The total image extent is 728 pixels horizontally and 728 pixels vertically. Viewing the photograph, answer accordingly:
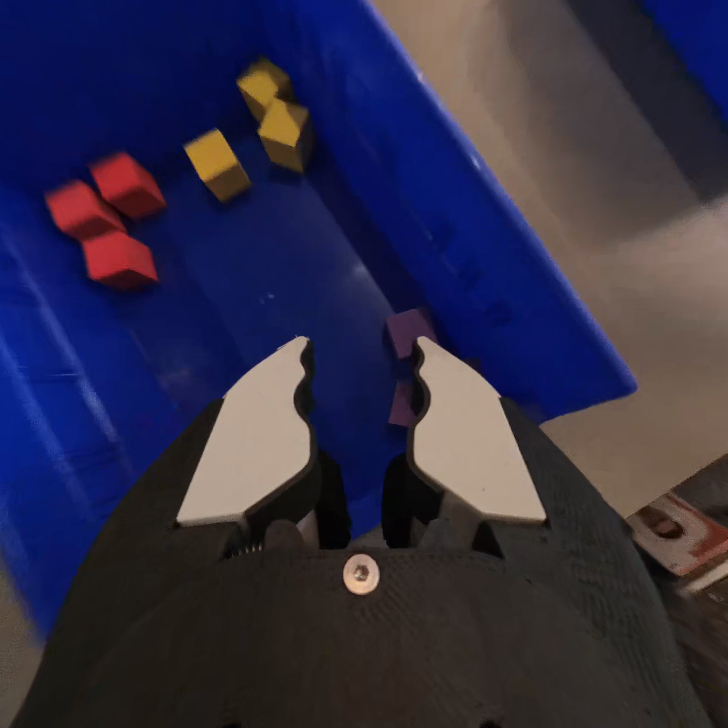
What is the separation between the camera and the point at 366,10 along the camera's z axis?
111 millimetres

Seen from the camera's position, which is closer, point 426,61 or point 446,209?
point 446,209

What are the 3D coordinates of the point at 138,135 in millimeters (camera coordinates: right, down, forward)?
(-146, -148, 198)

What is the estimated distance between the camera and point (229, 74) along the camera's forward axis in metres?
0.197

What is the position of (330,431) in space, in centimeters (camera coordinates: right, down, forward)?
(-2.2, 4.5, 20.2)

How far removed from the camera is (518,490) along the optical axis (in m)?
0.066

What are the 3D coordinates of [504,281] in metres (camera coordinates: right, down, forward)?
(0.057, -0.033, 0.124)

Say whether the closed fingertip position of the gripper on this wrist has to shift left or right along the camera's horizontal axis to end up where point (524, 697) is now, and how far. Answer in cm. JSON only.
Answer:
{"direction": "right", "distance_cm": 2.1}

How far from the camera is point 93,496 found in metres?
0.136

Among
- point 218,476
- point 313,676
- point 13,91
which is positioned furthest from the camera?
point 13,91

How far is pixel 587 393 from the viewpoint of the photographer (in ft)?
0.384

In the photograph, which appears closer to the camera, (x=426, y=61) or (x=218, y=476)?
(x=218, y=476)

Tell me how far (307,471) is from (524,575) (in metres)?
0.046

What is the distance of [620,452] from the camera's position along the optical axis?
195mm

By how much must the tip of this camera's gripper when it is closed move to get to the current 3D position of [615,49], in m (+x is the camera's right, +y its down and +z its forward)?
(0.173, -0.206, 0.066)

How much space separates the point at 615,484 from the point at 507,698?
8.44 inches

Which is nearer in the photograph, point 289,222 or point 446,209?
point 446,209

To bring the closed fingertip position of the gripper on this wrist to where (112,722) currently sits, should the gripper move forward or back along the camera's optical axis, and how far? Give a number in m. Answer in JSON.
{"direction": "back", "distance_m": 0.107}

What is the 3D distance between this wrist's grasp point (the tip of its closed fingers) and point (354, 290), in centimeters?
7.5

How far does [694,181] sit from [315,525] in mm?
325

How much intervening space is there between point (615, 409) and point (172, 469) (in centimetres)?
24.2

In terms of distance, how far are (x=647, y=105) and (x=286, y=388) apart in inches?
11.91

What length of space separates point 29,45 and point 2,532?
0.712 feet

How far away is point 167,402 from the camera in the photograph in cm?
20.6

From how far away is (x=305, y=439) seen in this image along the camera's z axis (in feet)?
0.259

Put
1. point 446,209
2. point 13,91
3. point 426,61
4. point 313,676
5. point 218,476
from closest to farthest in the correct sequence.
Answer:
point 313,676, point 218,476, point 446,209, point 13,91, point 426,61

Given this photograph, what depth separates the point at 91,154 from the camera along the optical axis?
19.4 cm
